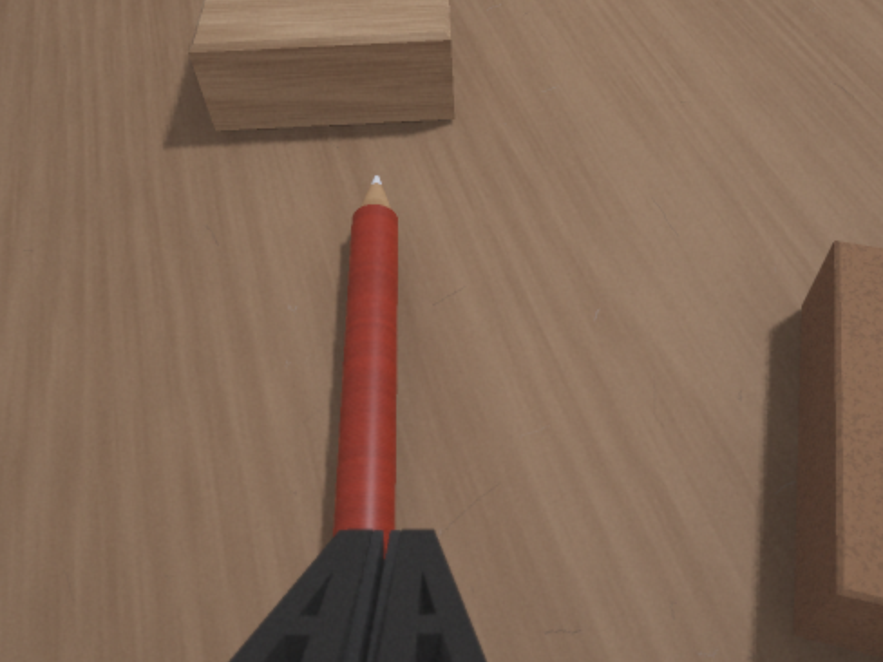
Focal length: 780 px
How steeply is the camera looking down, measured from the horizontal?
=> 53 degrees
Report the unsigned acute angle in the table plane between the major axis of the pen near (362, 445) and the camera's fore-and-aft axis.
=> 3 degrees
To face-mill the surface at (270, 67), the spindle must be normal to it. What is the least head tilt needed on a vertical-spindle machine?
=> 90 degrees
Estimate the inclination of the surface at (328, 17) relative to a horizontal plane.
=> 0 degrees
